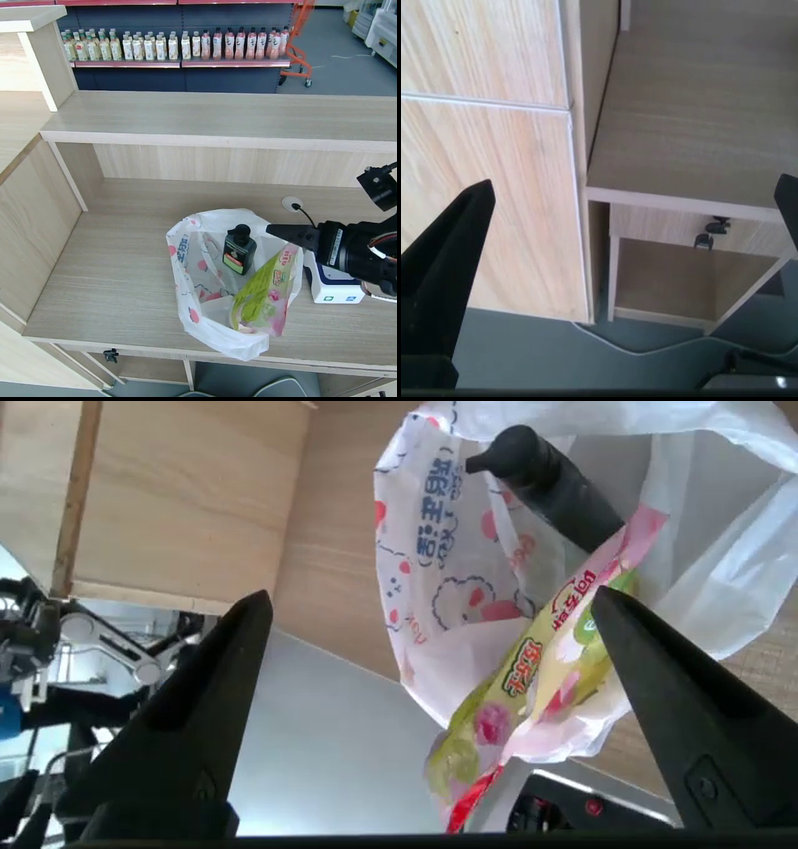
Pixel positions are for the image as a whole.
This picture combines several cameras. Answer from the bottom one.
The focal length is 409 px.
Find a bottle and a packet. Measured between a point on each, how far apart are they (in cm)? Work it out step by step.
Bottle: at (555, 488), depth ≈ 25.1 cm
Packet: at (548, 662), depth ≈ 19.6 cm
Offset across the image ≈ 10.5 cm
Depth offset = 25.1 − 19.6 = 5.5 cm
Total distance = √(offset across the image² + depth offset²) = √(10.5² + 5.5²) = 11.9 cm
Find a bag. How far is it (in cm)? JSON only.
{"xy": [416, 538], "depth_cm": 40.0}
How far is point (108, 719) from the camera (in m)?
2.112
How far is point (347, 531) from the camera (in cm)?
51.7
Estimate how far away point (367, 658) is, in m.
0.464
